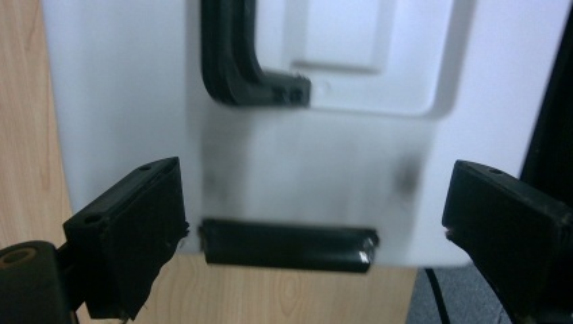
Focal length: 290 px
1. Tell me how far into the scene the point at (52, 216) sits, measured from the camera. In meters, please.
It's 0.269 m away.
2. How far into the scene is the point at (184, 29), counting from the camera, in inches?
Depth: 3.9 in.
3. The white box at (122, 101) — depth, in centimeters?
The camera is 10.5 cm from the white box at (122, 101).
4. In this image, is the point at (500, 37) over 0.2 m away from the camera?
no
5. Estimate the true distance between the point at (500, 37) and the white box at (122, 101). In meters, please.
My estimate is 0.138 m.
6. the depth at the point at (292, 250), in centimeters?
I'd estimate 11.7 cm.
